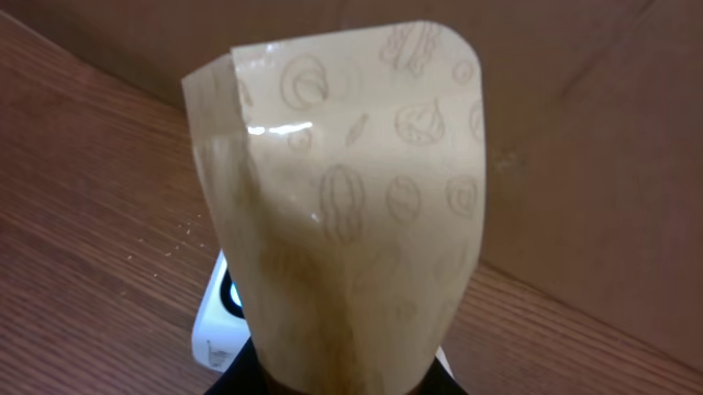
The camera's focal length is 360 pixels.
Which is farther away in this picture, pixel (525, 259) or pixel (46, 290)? Pixel (525, 259)
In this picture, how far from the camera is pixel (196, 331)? Approx. 8.1 in
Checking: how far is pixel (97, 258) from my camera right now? Approx. 10.4 in
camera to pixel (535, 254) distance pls Approx. 12.3 in
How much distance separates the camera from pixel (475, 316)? Approx. 12.1 in
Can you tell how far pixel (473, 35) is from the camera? Approx. 8.3 in
